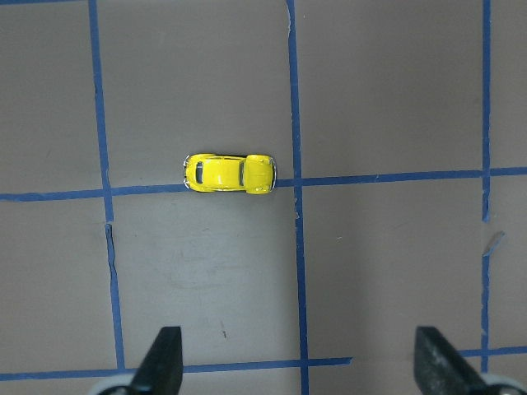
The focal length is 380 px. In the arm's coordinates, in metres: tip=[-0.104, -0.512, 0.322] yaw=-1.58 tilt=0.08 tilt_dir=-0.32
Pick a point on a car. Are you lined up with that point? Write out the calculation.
Car: pixel (207, 172)
Spot straight below the gripper: (271, 234)
Error right in the image ≈ -0.074 m
Error up in the image ≈ 0.079 m
Image right, in the arm's axes = (cos(yaw), sin(yaw)) = (cos(-1.58), sin(-1.58)) = (-0.009, -1.000)
Image up, in the arm's axes = (-sin(yaw), cos(yaw)) = (1.000, -0.009)
Move = error right * image right + error up * image up = -0.074 * (-0.009, -1.000) + 0.079 * (1.000, -0.009) = (0.080, 0.073) m
New position = tip + move = (-0.104, -0.512) + (0.080, 0.073) = (-0.024, -0.439) m
Length of the move = sqrt(0.080^2 + 0.073^2) = 0.108 m
Lined up (within 0.02 m)? 0.108 >= 0.02, so no
